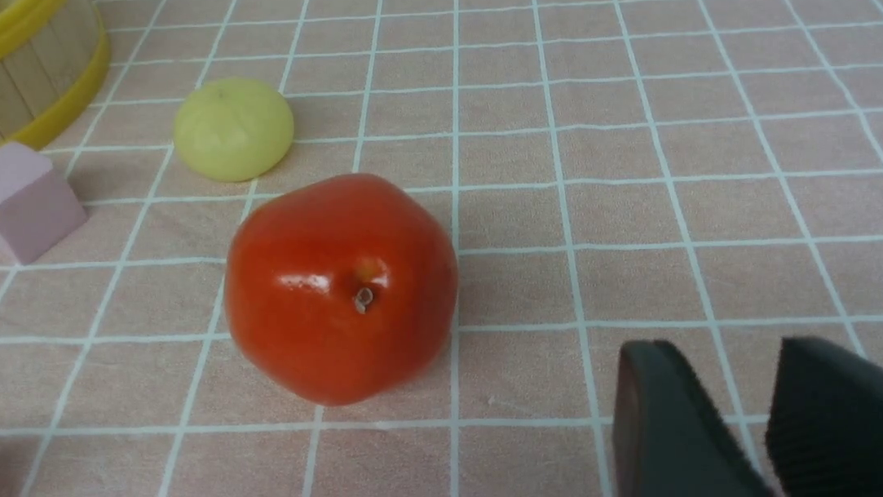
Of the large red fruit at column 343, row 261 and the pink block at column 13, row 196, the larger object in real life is the large red fruit.
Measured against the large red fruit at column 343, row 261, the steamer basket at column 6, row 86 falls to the left in the image.
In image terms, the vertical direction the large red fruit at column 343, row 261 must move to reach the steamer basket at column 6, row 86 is up.
